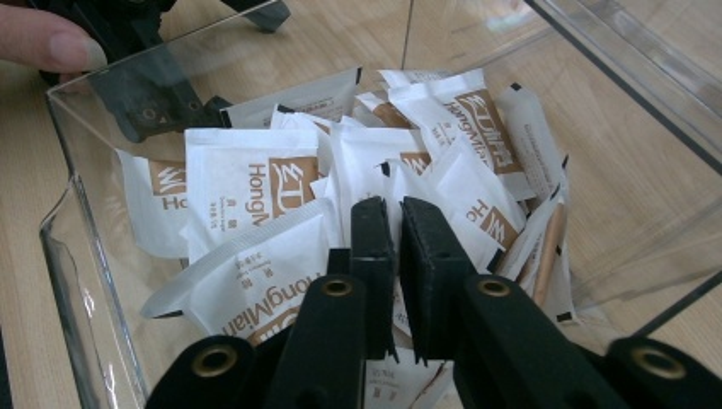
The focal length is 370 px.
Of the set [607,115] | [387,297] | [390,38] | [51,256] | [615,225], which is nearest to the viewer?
[387,297]

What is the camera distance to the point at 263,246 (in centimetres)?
11.9

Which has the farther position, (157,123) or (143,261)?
(157,123)

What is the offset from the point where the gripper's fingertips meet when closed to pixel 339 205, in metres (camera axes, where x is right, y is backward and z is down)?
(-0.016, -0.019, -0.006)

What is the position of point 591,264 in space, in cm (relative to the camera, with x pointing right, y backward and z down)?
(12.0, -19.1, 3.2)

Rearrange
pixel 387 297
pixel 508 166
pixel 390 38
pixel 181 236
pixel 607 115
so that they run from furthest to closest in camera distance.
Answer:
pixel 390 38 → pixel 607 115 → pixel 508 166 → pixel 181 236 → pixel 387 297

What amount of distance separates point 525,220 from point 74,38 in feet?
0.645

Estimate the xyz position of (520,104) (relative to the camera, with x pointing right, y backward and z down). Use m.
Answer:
(0.065, -0.151, -0.041)

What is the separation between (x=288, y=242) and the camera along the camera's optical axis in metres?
0.120

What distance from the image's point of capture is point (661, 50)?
0.253m

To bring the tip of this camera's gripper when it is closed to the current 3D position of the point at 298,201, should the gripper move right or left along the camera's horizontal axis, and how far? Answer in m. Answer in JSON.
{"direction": "left", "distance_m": 0.032}

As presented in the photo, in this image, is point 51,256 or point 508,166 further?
point 508,166

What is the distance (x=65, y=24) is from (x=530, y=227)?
7.68 inches

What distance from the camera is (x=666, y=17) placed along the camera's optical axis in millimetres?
260

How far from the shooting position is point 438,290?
7.5 cm

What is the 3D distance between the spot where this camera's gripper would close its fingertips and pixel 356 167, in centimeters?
3.5

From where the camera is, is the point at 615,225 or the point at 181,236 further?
the point at 615,225

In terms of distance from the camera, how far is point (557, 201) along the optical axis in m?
0.128

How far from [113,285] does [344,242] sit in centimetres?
6.5

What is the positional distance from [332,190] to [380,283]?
66 millimetres

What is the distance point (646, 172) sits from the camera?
21.5cm

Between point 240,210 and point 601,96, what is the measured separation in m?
0.237

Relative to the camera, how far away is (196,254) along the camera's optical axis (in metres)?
0.127

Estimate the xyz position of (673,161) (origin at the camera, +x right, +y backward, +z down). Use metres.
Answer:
(0.186, -0.218, -0.026)

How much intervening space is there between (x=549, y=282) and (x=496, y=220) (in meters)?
0.029

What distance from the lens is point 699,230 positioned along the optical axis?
200 millimetres

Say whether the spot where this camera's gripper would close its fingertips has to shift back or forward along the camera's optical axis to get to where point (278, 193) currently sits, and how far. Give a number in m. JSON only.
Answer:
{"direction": "forward", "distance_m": 0.024}
